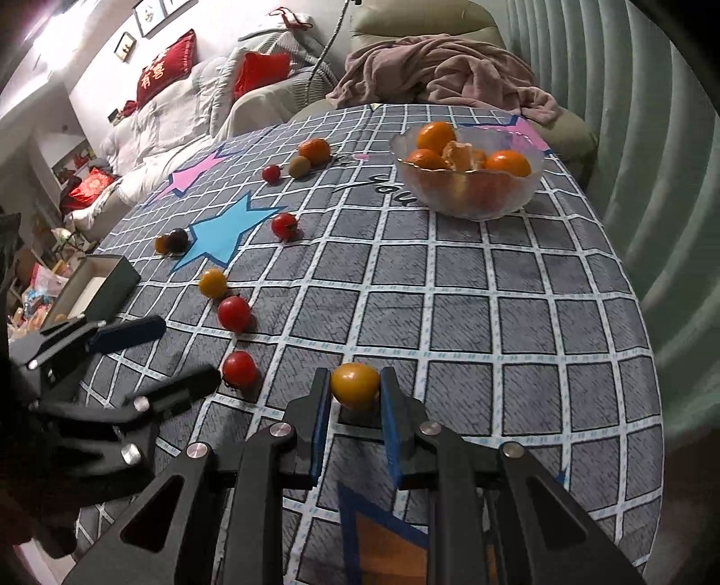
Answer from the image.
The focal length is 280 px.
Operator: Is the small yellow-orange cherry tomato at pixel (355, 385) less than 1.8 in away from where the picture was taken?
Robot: No
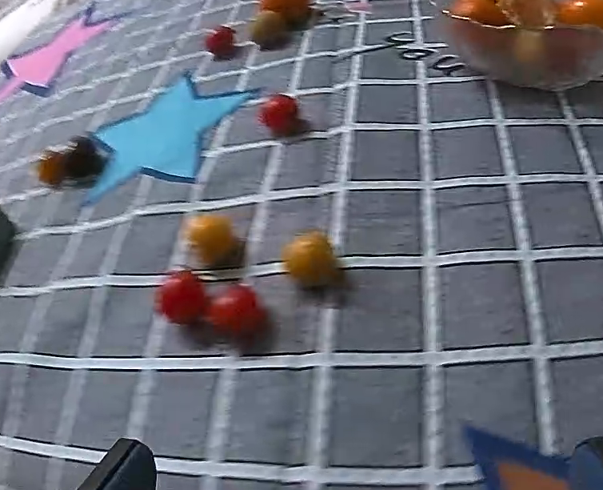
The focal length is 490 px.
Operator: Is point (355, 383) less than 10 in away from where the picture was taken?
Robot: Yes
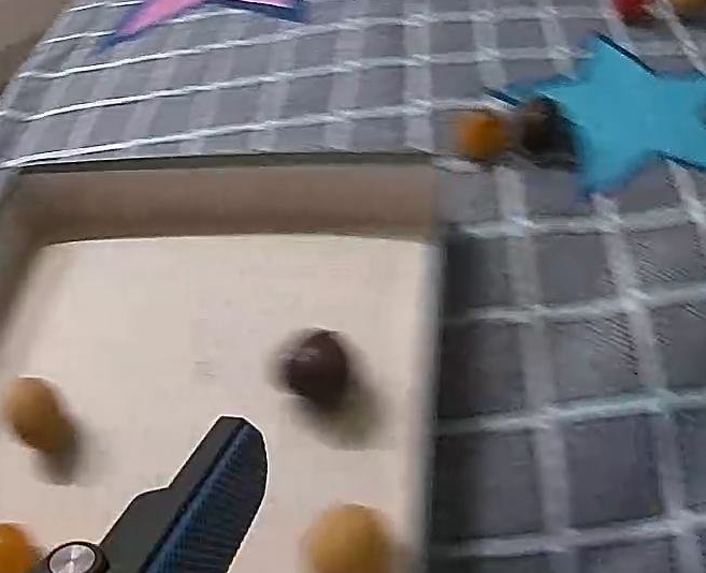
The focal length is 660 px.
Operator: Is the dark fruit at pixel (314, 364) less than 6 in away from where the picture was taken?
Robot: No
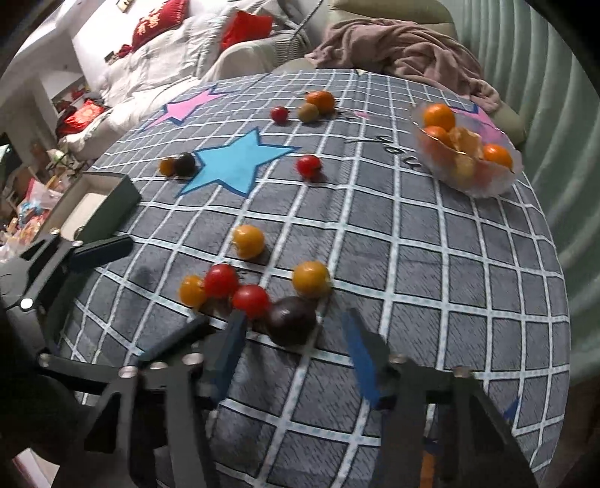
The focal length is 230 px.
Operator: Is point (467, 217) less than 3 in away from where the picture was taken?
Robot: No
